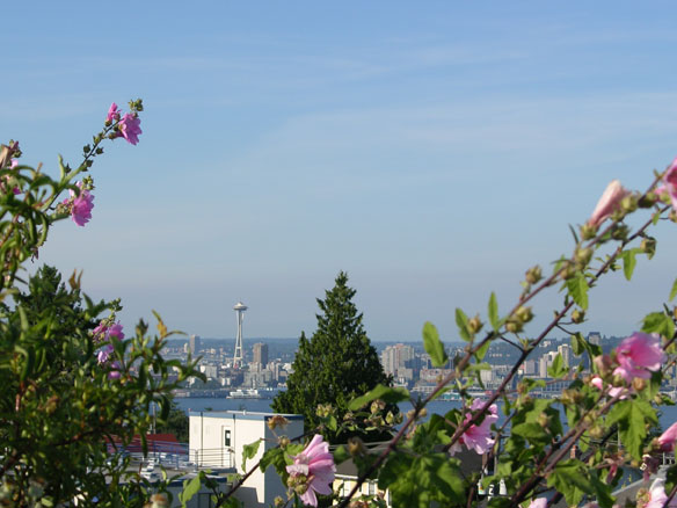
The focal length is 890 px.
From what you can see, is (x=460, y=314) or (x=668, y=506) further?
(x=668, y=506)

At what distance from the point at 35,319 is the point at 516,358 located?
985mm

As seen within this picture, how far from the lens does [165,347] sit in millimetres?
1553

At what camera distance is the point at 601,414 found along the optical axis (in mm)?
1745

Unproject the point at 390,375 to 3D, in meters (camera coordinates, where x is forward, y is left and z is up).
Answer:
(32.32, -1.88, -4.42)

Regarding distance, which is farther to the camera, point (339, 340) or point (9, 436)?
point (339, 340)

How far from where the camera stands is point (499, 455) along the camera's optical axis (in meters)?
1.91

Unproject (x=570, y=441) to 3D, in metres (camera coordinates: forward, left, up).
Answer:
(1.78, -0.47, -0.38)

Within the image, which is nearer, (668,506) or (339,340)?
(668,506)

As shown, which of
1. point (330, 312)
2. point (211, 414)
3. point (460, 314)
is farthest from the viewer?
point (330, 312)

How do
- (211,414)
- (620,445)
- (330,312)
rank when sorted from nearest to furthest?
(620,445) → (211,414) → (330,312)

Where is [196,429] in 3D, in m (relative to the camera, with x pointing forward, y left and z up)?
(28.52, 4.56, -5.64)

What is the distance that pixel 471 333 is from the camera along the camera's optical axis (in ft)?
4.86

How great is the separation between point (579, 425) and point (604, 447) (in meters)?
0.25

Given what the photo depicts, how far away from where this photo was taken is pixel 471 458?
15181 millimetres

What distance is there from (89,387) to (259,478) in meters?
25.7

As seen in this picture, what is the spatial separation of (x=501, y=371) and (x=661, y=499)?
2735 millimetres

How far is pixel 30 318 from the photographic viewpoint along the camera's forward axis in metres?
1.88

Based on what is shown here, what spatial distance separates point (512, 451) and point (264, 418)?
79.2 ft

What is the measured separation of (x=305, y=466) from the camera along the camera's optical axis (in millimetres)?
1981

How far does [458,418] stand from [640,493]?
0.47m

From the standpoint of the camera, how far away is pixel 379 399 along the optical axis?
70.6 inches

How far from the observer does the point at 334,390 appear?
105 feet
